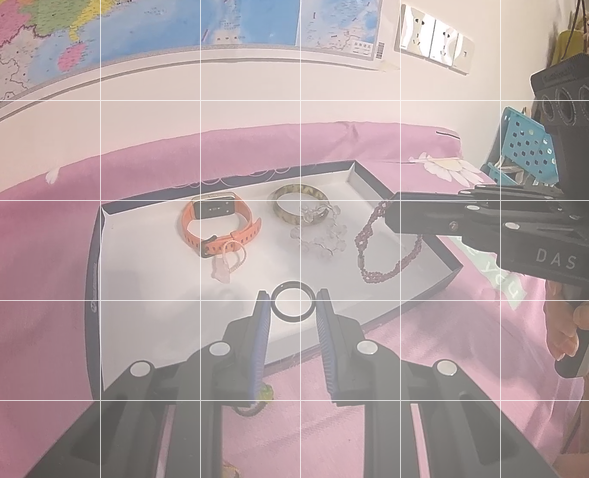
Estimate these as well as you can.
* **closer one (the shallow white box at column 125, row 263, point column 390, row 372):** Point column 390, row 372.
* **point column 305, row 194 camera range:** 30.4 cm.
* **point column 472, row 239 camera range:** 10.1 cm.
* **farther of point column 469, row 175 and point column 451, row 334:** Point column 469, row 175.
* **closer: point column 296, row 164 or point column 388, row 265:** Point column 388, row 265.
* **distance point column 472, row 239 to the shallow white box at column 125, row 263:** 25.7 cm.
